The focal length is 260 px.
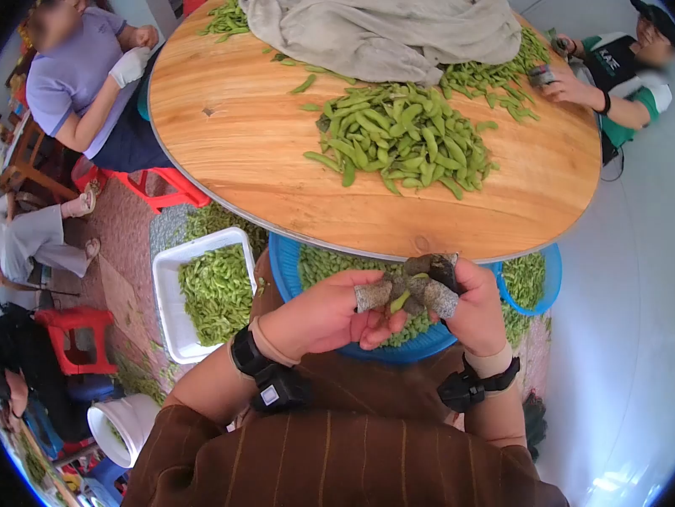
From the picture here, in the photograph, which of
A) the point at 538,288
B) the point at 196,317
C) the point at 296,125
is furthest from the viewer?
the point at 538,288

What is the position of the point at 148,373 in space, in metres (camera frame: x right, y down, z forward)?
(-0.962, 0.612, 0.950)

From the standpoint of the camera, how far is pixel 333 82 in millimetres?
332

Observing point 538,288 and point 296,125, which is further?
point 538,288

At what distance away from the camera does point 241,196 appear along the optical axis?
30.0cm

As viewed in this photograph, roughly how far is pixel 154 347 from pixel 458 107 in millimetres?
1432

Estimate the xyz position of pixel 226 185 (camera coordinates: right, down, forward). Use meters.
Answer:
(-0.142, -0.085, 0.302)

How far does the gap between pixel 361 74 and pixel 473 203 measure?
242 millimetres

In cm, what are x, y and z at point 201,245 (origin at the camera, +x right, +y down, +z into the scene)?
(-43.8, -2.3, 75.5)

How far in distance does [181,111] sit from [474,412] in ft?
2.058

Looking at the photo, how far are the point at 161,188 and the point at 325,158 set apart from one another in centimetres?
121.4

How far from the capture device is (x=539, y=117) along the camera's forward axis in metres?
0.333

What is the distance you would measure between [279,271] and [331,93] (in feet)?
0.959

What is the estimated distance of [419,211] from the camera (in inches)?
11.74

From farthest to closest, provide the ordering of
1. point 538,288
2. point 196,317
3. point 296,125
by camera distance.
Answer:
point 538,288 > point 196,317 > point 296,125

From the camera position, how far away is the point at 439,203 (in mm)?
301

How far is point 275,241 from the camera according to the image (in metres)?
0.429

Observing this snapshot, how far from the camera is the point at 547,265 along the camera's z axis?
0.963 metres

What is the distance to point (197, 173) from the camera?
1.001 ft

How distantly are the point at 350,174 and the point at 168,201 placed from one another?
1.052 meters

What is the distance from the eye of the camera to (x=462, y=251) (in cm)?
29.1
